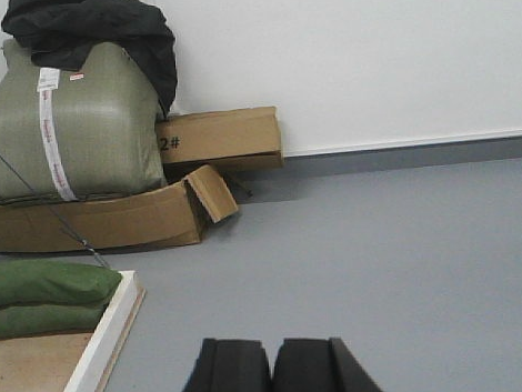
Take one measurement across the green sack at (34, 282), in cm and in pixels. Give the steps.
Actual size ≈ 13.4 cm
Edges: (34, 259), (35, 302)
Size in the image = √((35 − 34)² + (302 − 259)²) = 43 px
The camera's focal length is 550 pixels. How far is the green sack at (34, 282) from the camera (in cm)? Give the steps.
Depth = focal length × actual size ÷ size in the image = 550 × 13.4 ÷ 43 = 171.4 cm
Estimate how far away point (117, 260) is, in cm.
206.5
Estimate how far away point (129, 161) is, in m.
1.91
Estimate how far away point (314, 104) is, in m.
2.37
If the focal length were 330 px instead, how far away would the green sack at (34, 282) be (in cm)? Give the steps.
Depth = focal length × actual size ÷ size in the image = 330 × 13.4 ÷ 43 = 102.8 cm
